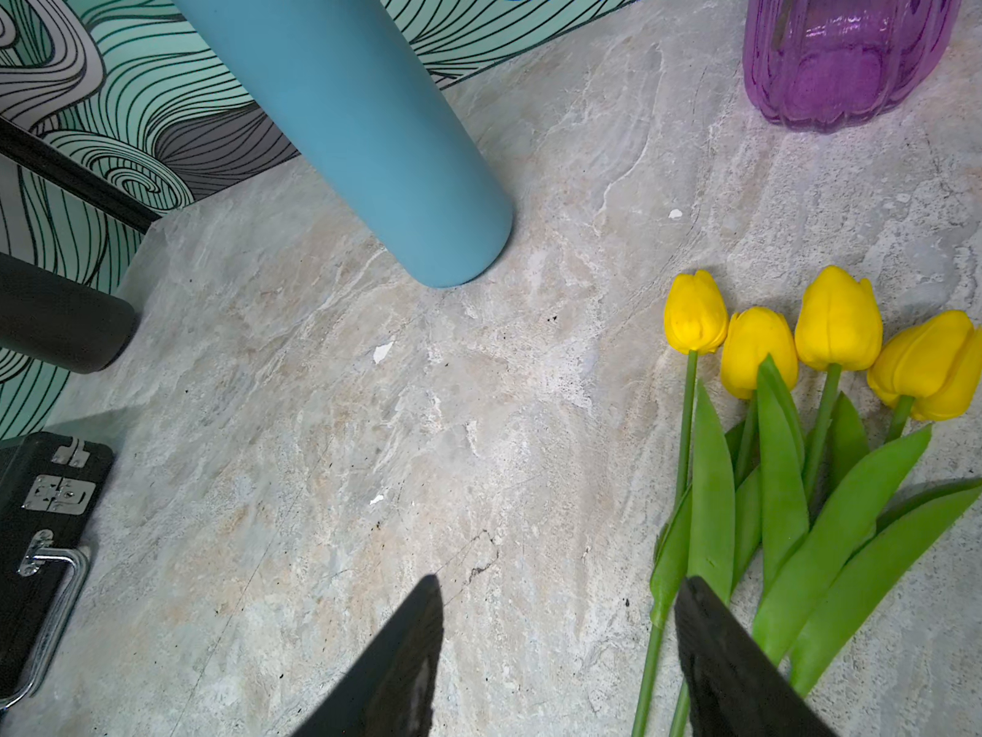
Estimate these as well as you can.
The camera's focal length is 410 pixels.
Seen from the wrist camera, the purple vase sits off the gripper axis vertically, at 0.128 metres up.
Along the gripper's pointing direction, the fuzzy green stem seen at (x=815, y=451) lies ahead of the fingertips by 0.091 metres.
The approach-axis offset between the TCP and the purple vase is 0.215 metres.
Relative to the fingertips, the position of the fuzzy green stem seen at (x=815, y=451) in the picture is higher.
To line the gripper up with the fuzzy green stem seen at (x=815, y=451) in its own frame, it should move 0.118 metres to the right and 0.030 metres down.
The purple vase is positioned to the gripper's right.
